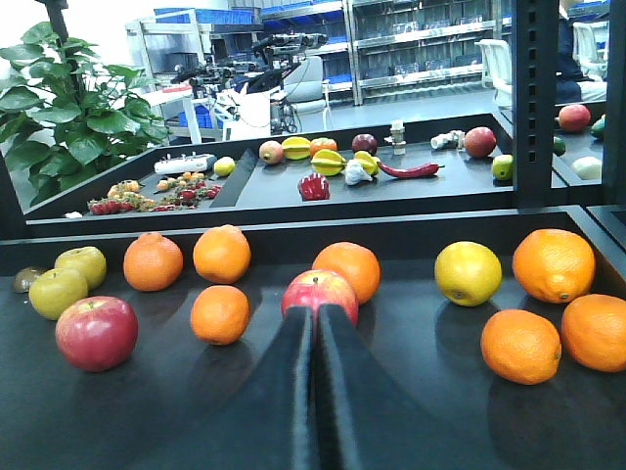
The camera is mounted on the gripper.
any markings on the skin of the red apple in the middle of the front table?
It has pale speckles and lighter streaks over the red.

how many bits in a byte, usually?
8 bits

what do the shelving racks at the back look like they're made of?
metal

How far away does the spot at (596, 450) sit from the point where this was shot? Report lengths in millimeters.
approx. 417 millimeters

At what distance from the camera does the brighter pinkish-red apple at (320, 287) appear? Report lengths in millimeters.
approx. 593 millimeters

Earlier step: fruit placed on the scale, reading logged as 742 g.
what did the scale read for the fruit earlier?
742 g

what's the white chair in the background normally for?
sitting on

